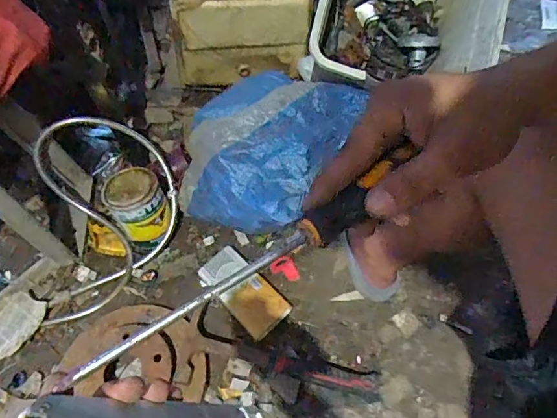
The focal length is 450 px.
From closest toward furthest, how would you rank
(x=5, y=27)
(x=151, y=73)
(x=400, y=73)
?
(x=5, y=27) → (x=400, y=73) → (x=151, y=73)

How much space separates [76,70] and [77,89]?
0.140 feet

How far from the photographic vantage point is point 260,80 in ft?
2.794

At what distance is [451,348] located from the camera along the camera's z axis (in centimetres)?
76.8

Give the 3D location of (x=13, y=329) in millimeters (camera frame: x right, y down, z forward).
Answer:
(-474, 216, 813)

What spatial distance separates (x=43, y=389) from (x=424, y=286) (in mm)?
687

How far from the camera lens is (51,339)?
0.815 metres

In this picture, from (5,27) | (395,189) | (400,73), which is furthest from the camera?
(400,73)

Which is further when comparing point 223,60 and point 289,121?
point 223,60

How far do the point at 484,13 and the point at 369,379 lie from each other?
68.7cm

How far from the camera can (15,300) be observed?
0.835 m

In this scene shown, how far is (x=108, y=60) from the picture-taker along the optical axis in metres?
1.090

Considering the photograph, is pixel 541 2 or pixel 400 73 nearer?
pixel 400 73

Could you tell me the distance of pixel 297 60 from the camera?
1.068 metres

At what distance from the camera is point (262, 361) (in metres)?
0.768

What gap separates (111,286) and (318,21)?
606 mm

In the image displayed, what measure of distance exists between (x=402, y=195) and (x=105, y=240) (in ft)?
2.574

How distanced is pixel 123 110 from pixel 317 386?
29.31 inches

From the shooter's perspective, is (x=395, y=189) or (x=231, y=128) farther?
(x=231, y=128)

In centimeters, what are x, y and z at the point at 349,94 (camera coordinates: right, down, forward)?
(12.7, -20.6, 81.8)

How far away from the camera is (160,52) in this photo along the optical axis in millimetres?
1178

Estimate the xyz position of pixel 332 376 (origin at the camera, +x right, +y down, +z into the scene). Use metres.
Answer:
(0.087, 0.271, 0.734)

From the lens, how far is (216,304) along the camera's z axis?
0.799 metres
